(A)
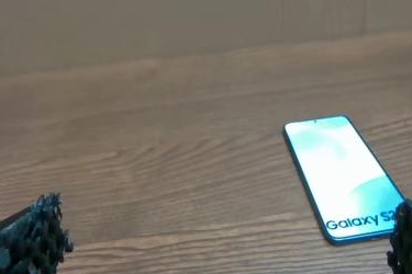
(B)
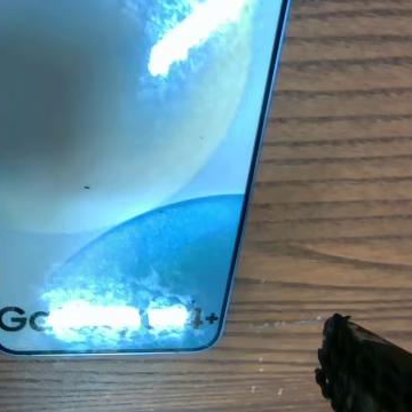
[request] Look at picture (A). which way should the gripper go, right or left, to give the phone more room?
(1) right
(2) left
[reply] (2) left
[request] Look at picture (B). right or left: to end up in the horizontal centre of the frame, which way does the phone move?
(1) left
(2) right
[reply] (2) right
